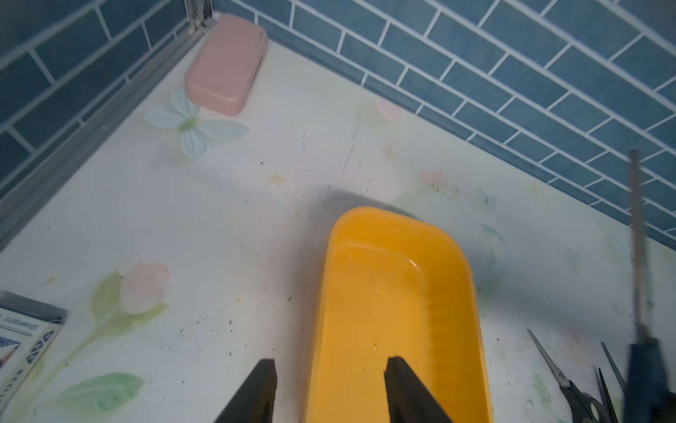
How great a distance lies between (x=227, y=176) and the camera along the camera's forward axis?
11.22 inches

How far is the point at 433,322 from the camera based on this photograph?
281mm

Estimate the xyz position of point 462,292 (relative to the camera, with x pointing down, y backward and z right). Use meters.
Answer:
(0.071, -0.257, 0.143)

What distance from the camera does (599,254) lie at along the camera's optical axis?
1.518 ft

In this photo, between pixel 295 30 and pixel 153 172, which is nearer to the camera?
pixel 153 172

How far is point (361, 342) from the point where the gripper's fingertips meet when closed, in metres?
0.176

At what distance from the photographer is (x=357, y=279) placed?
0.922ft

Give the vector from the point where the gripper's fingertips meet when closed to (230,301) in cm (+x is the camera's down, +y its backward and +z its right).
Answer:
(2.2, -13.7, -10.0)

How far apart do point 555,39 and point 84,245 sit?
0.626 metres

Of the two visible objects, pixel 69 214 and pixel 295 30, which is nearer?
pixel 69 214

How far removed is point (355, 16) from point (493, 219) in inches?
15.35

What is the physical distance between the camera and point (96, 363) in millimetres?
187

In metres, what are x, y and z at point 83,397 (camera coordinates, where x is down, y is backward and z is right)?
(0.123, -0.177, -0.188)

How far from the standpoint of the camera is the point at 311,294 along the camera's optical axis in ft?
0.851

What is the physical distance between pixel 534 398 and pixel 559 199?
388 mm

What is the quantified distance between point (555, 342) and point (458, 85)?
0.410m

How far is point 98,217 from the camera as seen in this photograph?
0.747 feet

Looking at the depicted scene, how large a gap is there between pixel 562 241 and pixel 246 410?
1.934 feet

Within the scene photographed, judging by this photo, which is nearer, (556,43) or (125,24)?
(125,24)

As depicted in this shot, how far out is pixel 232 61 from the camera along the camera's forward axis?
0.336 m

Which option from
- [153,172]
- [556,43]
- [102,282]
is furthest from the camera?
[556,43]

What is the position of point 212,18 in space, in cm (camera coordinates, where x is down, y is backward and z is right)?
(-33.9, -42.1, -21.2)

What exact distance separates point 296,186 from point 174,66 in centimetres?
24.3

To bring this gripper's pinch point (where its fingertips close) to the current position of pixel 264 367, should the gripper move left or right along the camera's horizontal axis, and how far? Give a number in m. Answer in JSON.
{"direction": "left", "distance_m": 0.024}

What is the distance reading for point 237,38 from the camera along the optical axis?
0.357m

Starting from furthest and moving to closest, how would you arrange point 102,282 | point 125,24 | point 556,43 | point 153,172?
point 556,43 → point 125,24 → point 153,172 → point 102,282

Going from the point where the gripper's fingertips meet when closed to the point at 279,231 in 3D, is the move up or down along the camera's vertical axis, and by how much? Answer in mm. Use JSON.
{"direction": "up", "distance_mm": 40}
